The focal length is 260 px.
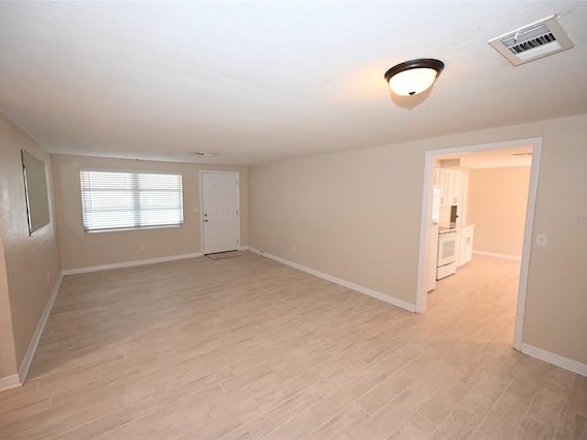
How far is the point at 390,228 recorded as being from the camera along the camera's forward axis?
3.88m

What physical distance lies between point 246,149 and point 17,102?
260 centimetres

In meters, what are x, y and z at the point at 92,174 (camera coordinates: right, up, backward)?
(-3.94, 0.90, -4.92)

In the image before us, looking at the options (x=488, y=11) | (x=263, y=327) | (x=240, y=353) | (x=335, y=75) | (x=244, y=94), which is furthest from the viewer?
(x=263, y=327)

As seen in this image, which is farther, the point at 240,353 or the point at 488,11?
the point at 240,353

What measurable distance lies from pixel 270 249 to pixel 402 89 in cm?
528

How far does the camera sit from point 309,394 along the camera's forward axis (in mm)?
2116

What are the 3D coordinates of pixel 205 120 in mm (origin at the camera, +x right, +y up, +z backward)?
(-850, 955, -2455)

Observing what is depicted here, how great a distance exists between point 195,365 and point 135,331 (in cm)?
106

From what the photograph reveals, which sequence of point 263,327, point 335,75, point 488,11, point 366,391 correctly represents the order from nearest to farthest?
point 488,11 → point 335,75 → point 366,391 → point 263,327

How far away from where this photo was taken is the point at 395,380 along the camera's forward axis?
7.53 feet

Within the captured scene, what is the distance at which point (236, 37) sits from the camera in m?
1.15

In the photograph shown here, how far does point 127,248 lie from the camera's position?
17.8 feet

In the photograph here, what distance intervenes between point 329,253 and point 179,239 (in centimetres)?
360

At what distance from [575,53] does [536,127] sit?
63.2 inches

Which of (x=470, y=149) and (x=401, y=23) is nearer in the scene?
(x=401, y=23)

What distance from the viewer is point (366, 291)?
4208 millimetres

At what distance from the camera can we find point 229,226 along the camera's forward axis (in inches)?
271

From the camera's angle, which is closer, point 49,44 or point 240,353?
point 49,44

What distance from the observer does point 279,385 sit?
2.19 metres

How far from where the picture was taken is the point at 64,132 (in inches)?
115

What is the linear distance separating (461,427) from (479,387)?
535 mm

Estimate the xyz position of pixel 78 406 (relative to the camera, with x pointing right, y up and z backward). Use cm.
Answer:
(-163, -141, -190)
